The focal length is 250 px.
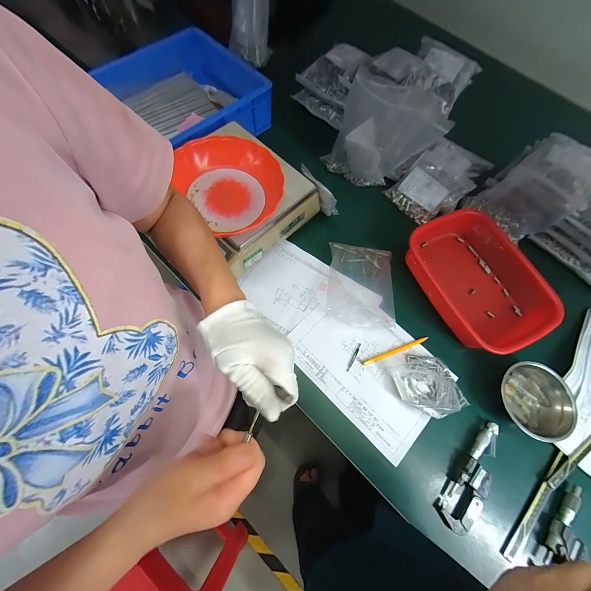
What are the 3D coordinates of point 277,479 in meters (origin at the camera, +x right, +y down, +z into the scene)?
(-0.072, 0.725, 1.001)

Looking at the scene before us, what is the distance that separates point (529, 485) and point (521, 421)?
0.100 m

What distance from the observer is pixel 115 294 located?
0.564 feet

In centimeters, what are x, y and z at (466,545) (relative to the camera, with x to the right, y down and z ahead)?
(26.9, 39.2, 39.9)

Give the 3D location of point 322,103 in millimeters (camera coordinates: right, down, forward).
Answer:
(69, -494, 656)

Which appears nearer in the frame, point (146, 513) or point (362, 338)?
point (146, 513)

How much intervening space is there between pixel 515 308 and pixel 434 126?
401 millimetres

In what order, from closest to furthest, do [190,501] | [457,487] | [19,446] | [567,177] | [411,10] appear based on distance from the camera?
[19,446]
[190,501]
[457,487]
[567,177]
[411,10]

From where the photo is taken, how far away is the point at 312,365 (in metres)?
0.494

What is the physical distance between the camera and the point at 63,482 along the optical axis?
0.523ft

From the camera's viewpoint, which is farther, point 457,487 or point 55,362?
point 457,487

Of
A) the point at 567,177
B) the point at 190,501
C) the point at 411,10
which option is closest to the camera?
the point at 190,501

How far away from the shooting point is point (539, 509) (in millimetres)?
417

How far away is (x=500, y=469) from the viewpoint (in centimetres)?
44.7

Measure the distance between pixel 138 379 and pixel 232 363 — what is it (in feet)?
0.237

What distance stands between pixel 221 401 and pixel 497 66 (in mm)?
994

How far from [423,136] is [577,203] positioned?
0.343m

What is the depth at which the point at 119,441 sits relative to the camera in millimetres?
202

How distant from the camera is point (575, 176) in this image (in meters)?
0.505

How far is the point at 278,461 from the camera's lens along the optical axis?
3.407 ft

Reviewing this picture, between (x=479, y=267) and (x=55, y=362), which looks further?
(x=479, y=267)

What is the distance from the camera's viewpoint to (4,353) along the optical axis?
0.134 m

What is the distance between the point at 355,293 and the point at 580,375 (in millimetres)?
435
